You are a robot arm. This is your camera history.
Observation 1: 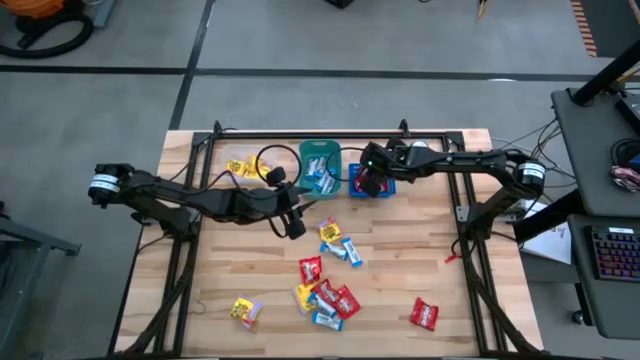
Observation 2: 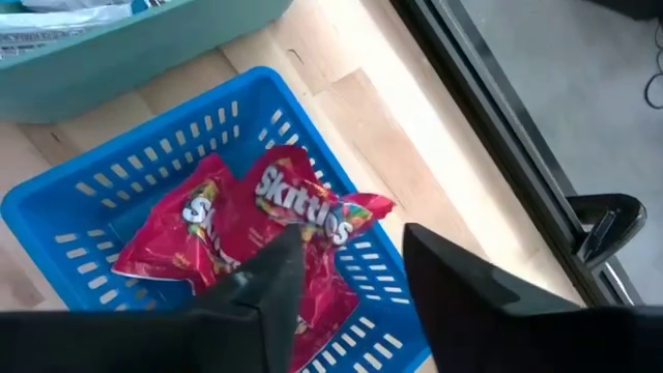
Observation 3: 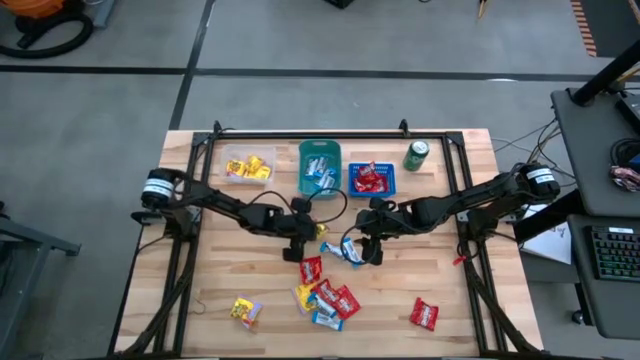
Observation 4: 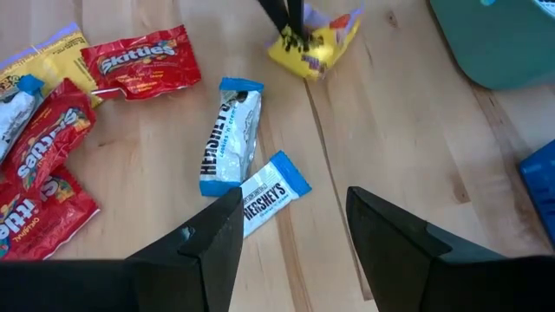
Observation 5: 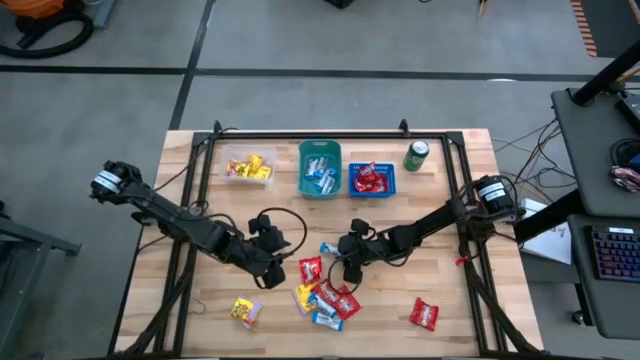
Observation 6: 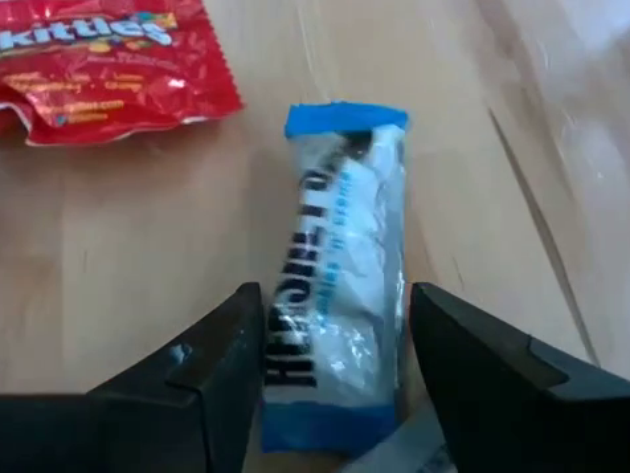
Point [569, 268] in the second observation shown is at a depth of 25.6 cm.
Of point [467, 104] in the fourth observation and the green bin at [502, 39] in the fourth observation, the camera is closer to the green bin at [502, 39] in the fourth observation.
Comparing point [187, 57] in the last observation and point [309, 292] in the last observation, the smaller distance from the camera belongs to point [309, 292] in the last observation.
